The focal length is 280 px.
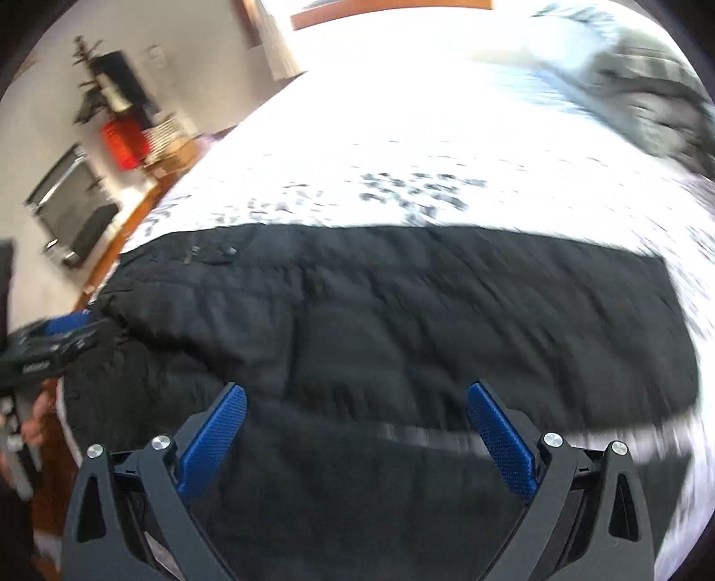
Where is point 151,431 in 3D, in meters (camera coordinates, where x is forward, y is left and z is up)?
(0.182, 0.192, -0.118)

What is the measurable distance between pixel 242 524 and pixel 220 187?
0.528m

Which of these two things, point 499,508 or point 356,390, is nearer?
point 499,508

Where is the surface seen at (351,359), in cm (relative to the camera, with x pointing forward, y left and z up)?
(19.0, 0.4, -3.8)

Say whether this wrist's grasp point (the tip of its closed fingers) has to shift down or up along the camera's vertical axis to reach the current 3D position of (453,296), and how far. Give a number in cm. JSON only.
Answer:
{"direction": "up", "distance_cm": 4.2}

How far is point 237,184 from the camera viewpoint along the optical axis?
434 mm

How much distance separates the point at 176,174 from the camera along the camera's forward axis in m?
1.636

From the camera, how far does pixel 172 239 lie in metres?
0.333

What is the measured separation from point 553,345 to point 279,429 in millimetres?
201

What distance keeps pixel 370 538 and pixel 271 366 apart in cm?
14.2

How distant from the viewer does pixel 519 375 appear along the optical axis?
155mm

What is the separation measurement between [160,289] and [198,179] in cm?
43.2

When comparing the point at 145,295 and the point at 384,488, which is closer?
the point at 384,488

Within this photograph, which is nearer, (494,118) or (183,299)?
(183,299)

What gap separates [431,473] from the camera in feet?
0.450

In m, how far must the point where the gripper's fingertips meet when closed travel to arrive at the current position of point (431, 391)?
0.063

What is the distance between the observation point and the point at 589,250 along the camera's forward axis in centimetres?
18.7

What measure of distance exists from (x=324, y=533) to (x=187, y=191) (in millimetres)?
661

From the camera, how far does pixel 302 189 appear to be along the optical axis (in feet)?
1.201

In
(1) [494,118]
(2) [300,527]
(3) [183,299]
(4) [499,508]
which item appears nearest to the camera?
(4) [499,508]

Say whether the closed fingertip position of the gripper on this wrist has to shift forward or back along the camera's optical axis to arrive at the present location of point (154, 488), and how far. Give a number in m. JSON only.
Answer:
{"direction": "back", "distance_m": 0.089}

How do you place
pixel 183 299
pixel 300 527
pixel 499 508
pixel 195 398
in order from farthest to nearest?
pixel 183 299, pixel 195 398, pixel 300 527, pixel 499 508

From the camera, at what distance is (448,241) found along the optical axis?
23.0 cm

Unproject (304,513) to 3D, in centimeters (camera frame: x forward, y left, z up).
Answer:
(13.9, 3.4, -13.6)

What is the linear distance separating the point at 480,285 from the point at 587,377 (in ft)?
0.364

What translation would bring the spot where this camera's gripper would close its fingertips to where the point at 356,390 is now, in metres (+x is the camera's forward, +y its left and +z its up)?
(0.048, 0.002, -0.021)

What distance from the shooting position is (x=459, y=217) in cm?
27.1
